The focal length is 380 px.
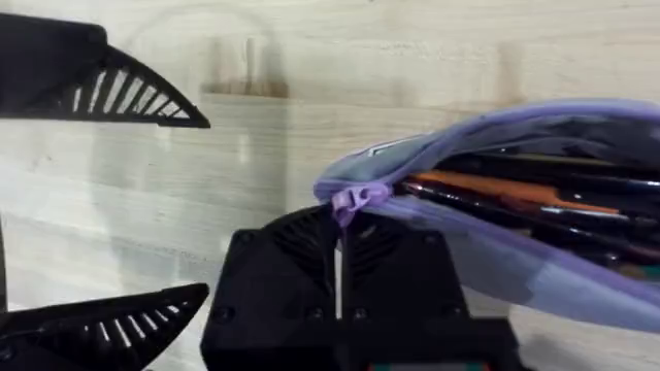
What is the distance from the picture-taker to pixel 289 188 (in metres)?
0.293

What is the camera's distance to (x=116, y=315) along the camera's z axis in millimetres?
189

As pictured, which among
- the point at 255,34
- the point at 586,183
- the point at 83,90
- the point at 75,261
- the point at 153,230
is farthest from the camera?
the point at 75,261

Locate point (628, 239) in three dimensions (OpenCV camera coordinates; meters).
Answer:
(0.163, 0.033, 0.209)

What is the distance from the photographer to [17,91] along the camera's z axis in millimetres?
154

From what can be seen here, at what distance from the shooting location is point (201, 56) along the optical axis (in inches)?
12.43

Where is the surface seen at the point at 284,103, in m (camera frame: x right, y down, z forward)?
(-0.039, -0.060, 0.294)

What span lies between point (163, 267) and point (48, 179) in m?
0.157

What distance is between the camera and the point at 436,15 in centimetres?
25.9

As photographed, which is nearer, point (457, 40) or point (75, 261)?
point (457, 40)

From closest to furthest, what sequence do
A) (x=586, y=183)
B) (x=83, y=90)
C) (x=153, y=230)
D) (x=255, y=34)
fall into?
(x=83, y=90)
(x=586, y=183)
(x=255, y=34)
(x=153, y=230)

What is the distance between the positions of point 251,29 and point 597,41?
241 millimetres

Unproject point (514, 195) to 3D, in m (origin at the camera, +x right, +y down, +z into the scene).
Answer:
(0.102, 0.009, 0.215)

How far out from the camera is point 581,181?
8.22 inches

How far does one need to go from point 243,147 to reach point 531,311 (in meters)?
0.237

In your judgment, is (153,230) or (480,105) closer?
(480,105)

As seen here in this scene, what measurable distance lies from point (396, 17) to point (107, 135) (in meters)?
0.275

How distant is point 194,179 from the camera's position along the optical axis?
1.046 ft

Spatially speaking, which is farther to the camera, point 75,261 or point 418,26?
point 75,261

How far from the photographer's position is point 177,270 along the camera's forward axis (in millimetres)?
325

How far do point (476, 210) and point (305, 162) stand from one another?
0.425 feet

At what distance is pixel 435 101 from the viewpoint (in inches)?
10.23

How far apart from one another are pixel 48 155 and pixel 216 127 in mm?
192
